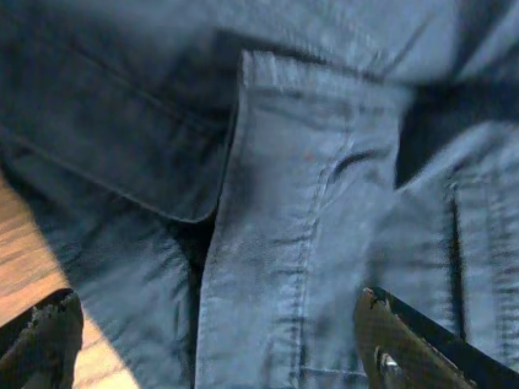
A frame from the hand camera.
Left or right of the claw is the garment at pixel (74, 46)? left
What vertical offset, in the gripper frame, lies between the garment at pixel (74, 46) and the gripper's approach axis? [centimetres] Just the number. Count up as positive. 4.7
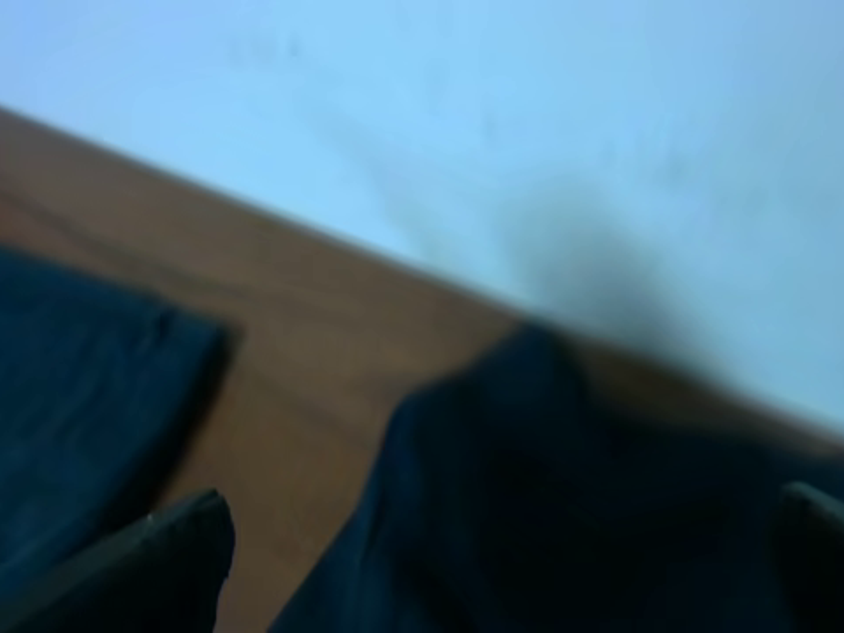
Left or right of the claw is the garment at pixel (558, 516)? right
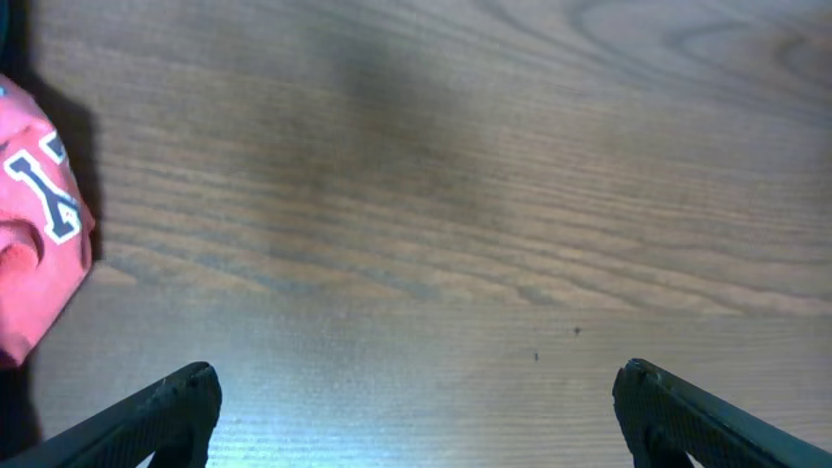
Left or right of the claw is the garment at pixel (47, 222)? left
